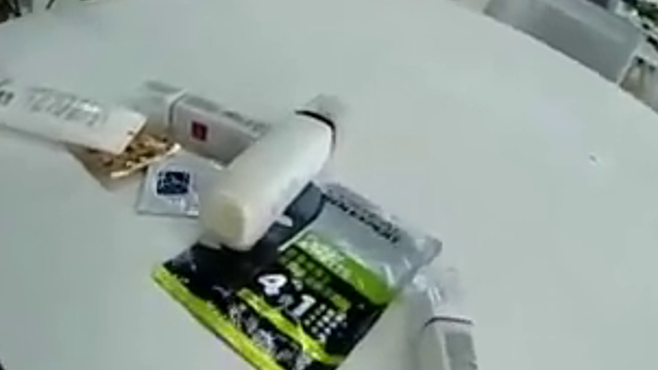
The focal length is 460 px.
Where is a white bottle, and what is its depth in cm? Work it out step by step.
Location: (271, 173)
Opposite edges: (248, 146), (299, 191)
Size in the image = sqrt((299 - 248)**2 + (191 - 146)**2) = 68 px
Real size ~ 4.4 cm
Depth = focal length * real size / size in the image = 460 * 4.4 / 68 = 29.8 cm
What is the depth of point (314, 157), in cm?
31.7
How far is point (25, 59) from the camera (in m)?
0.419
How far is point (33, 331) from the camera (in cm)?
20.9
